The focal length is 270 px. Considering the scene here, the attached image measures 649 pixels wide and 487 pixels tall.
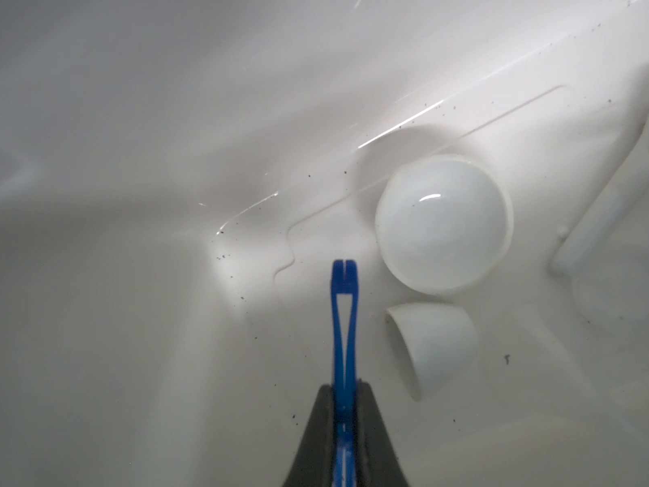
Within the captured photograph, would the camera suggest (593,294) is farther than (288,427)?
No

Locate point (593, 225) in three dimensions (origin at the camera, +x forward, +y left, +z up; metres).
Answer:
(0.133, -0.141, 0.009)

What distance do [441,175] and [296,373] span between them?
0.146 metres

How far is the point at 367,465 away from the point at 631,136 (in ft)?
0.606

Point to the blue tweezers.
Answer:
(344,321)

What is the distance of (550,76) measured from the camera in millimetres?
130

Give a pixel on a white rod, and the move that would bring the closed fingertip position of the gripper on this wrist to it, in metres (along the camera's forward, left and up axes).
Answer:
(611,202), offset (0.033, -0.138, 0.070)

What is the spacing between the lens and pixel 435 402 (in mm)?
165

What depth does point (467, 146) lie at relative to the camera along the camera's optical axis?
142mm

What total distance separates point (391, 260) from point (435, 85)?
89mm

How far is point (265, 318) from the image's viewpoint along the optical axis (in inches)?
7.11

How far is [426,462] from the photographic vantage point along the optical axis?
6.72 inches

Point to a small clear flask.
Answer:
(648, 290)

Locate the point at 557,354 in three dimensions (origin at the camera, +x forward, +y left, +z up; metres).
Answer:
(0.147, -0.134, -0.060)

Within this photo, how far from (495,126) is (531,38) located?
4.0 cm

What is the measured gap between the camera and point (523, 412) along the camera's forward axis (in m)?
0.155

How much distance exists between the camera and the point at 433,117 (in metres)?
0.143

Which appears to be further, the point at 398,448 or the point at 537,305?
the point at 398,448

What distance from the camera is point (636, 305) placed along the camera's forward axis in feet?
0.444
